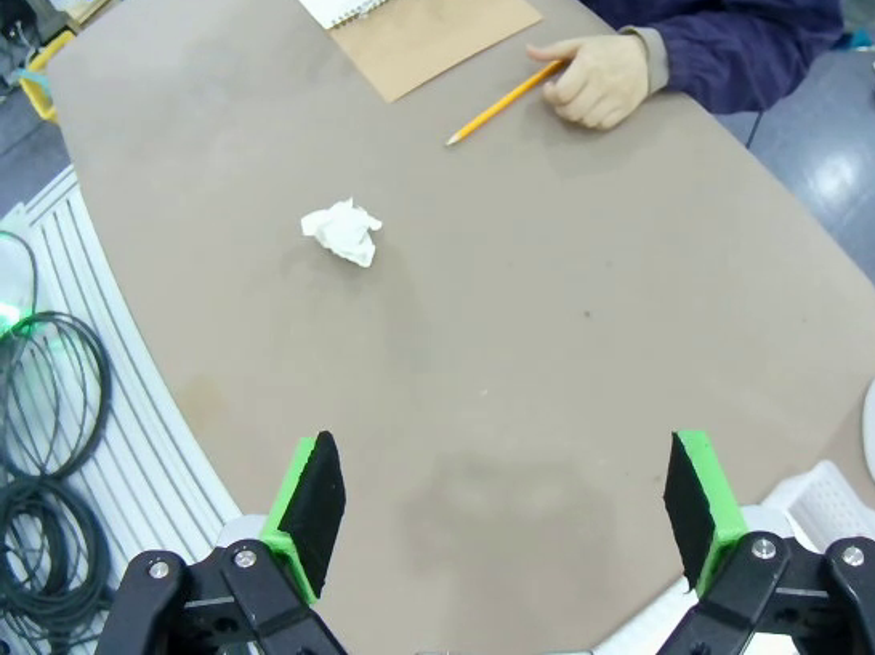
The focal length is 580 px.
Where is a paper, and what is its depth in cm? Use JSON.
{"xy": [343, 226], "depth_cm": 48.9}
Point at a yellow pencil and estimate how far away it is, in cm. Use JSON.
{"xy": [471, 127], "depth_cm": 55.8}
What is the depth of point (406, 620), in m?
0.410
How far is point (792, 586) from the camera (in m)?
0.083
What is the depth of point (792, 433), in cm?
47.1
